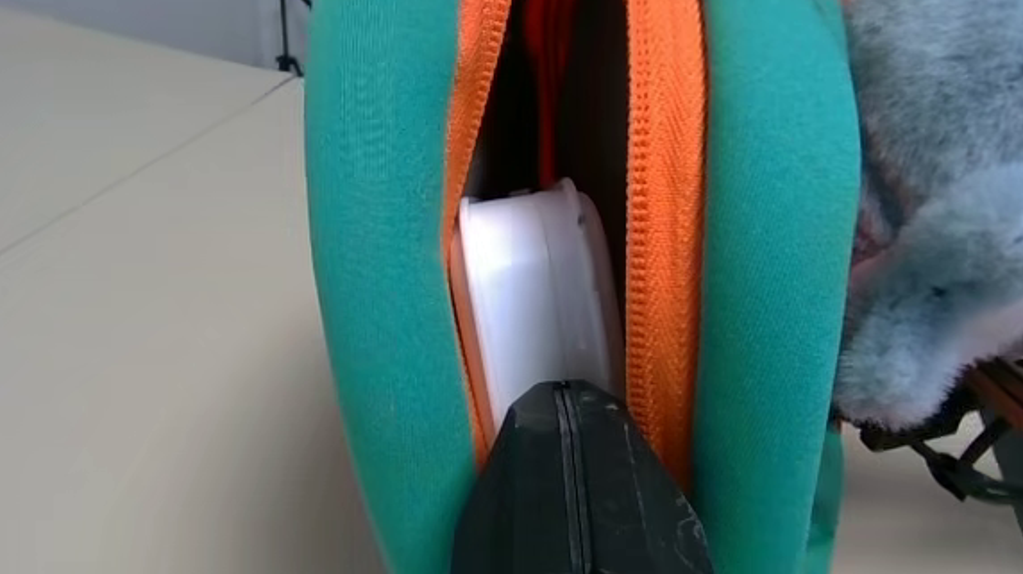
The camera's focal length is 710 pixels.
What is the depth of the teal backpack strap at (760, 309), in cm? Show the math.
Real size ≈ 1.9 cm
Edges: (703, 309), (843, 309)
Apparent size = 843 − 703 = 140 px
Depth = focal length × real size ÷ apparent size = 710 × 1.9 ÷ 140 = 9.6 cm
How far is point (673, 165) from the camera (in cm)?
9.8
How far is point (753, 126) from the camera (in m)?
0.094
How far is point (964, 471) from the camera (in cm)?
24.1
